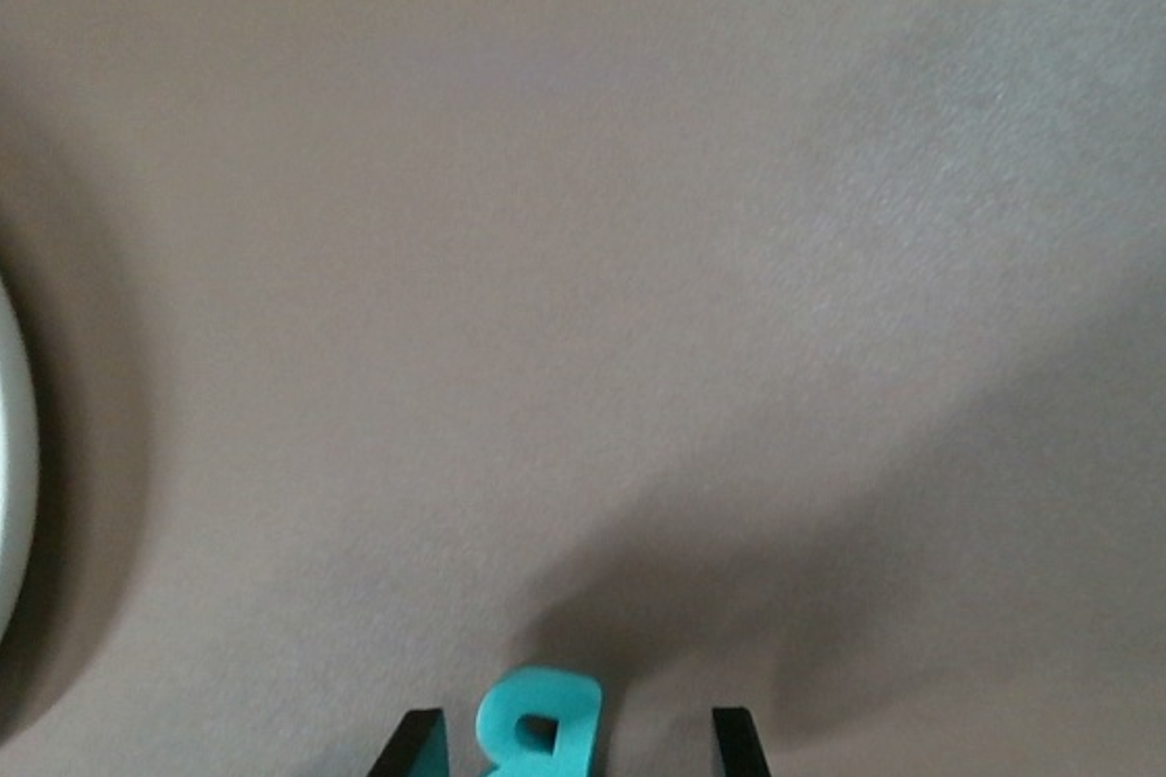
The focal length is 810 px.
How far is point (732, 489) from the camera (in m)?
0.169
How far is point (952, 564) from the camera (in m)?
0.164
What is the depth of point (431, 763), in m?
0.145
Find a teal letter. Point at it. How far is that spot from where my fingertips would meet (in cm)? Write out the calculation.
Where the fingertips would meet: at (577, 740), depth ~ 16.4 cm
Teal letter: at (539, 761), depth ~ 16.9 cm
Forward = object depth - fingertip depth = 16.9 - 16.4 = 0.5 cm
Right of the fingertips ~ -0.8 cm
Down from the fingertips ~ 0.6 cm
Straight-line distance = sqrt(forward**2 + right**2 + down**2) = sqrt(0.5**2 + (-0.8)**2 + 0.6**2) = 1.1 cm
